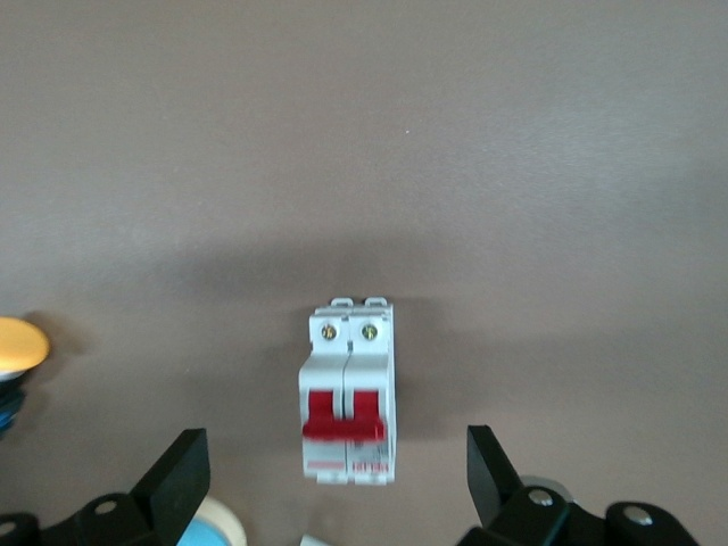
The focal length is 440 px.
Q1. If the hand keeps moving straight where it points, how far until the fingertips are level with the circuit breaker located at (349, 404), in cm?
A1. about 1.2 cm

